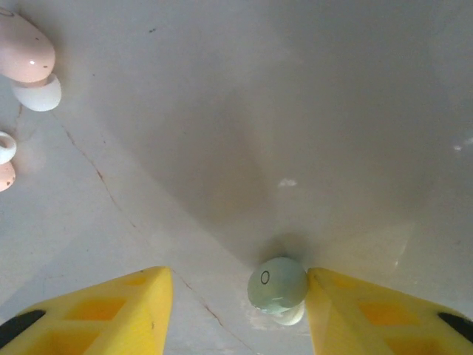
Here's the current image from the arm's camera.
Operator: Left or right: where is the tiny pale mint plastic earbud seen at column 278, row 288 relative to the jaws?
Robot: Right
